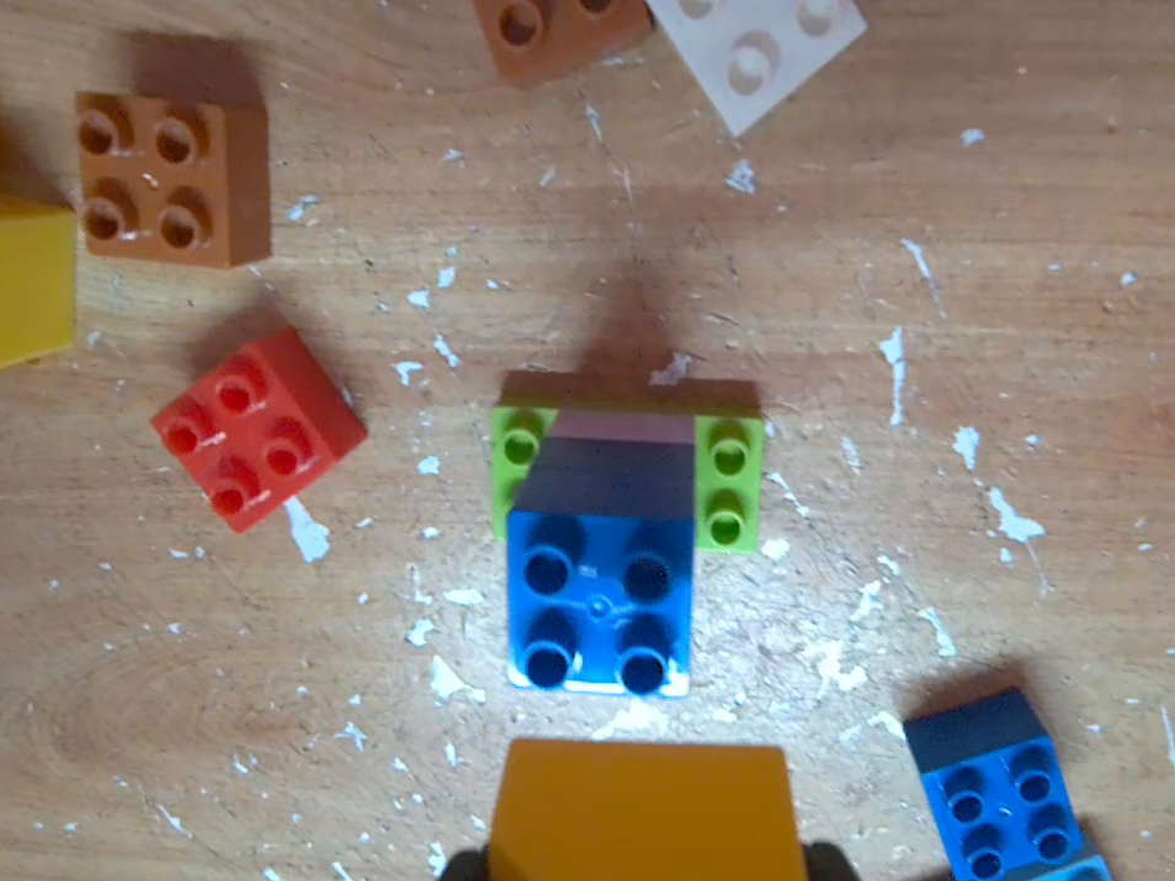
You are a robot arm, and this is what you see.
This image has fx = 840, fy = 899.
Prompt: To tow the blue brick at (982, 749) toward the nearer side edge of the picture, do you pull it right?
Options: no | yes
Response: yes

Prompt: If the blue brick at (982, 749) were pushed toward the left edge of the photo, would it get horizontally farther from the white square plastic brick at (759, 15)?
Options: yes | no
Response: no

